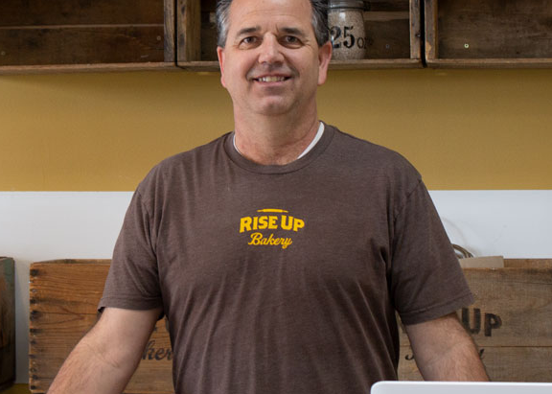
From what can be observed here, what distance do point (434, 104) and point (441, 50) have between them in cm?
15

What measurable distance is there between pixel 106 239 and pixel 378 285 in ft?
3.94

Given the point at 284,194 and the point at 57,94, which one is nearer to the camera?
the point at 284,194

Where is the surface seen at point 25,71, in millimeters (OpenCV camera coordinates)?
(-627, -315, 2786)

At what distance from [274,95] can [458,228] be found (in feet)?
3.66

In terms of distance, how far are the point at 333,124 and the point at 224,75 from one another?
91cm

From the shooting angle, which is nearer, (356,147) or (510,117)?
(356,147)

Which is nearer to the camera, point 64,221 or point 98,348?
point 98,348

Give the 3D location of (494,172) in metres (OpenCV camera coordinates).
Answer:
(0.56, -0.07, 2.99)

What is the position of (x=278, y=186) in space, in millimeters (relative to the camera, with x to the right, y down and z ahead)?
(4, -19, 2020)

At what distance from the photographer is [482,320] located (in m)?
2.70

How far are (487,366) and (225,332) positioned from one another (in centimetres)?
94

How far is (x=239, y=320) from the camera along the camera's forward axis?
196 cm

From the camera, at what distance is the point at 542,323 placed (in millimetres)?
2709

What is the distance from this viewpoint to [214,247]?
1988 mm

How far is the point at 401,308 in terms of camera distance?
2040mm

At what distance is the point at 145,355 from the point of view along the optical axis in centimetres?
271

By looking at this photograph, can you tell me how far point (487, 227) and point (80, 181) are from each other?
42.3 inches

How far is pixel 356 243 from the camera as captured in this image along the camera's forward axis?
1970 mm

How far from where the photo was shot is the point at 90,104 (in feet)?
9.90

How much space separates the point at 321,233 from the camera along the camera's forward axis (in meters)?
1.97
